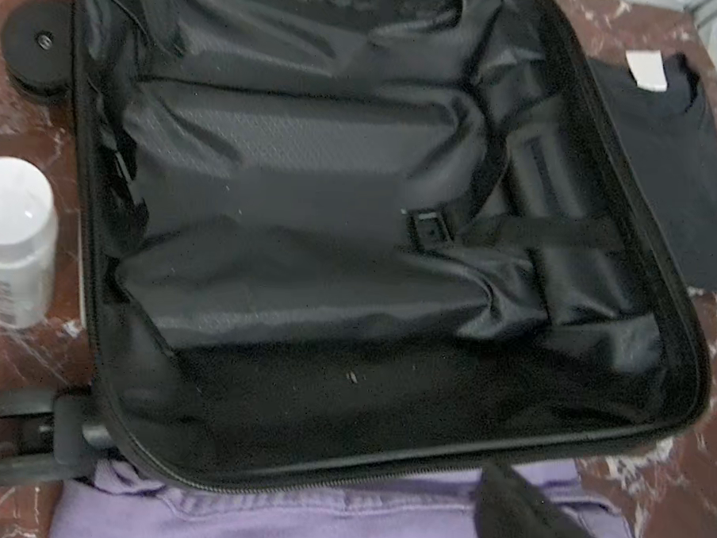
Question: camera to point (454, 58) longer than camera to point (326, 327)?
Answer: Yes.

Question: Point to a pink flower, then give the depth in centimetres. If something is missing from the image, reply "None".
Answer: None

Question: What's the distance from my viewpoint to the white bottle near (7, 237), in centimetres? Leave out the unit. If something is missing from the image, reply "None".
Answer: 17.8

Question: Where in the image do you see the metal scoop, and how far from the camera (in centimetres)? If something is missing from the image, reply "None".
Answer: None

